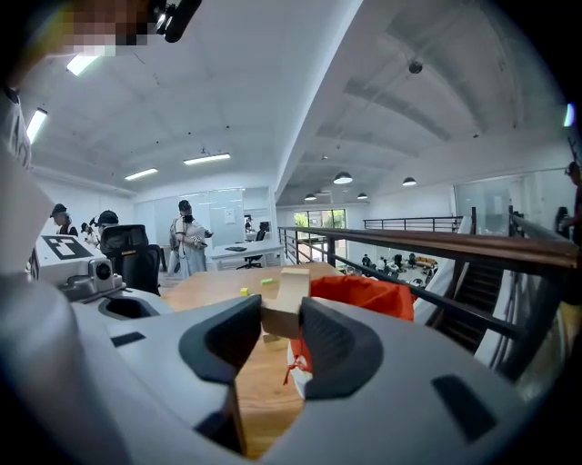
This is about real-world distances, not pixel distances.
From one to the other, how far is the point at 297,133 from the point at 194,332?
1.930 m

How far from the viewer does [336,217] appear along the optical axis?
19.368ft

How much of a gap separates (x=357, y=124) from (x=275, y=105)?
1.983 metres

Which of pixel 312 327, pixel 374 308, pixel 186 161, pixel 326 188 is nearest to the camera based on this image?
pixel 312 327

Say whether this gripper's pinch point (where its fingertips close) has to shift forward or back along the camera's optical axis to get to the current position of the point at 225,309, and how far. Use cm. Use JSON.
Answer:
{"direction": "back", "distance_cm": 3.4}

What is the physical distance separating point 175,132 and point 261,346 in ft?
14.314

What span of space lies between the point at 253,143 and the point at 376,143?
3.620 meters

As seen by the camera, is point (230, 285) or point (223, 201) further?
point (223, 201)

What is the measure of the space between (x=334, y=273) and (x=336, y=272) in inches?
1.21

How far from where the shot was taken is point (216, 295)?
1.898 ft

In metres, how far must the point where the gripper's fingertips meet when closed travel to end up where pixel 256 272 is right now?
0.837

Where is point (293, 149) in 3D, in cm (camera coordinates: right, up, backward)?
(13.8, 120.5, -183.4)

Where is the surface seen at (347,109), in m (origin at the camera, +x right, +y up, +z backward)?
(1.356, 2.593, -2.178)

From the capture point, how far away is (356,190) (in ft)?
18.703

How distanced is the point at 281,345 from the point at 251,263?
2.917 metres

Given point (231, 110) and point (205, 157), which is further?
point (205, 157)

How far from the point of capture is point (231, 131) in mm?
2874

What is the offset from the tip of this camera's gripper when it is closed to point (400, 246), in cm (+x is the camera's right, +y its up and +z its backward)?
(47.6, -0.9, -34.6)

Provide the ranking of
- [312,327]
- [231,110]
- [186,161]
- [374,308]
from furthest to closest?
[186,161]
[231,110]
[374,308]
[312,327]

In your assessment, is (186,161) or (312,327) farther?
(186,161)

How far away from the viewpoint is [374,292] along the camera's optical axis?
21.0cm

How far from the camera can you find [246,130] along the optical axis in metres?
2.922

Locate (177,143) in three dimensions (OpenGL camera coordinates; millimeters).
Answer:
(-2914, 2434, -2809)

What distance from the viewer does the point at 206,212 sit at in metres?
3.947

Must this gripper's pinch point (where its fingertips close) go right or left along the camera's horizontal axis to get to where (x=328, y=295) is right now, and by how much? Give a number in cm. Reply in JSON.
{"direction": "right", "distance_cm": 9.6}

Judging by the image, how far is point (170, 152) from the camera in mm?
3046

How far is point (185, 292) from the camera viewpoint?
0.591 meters
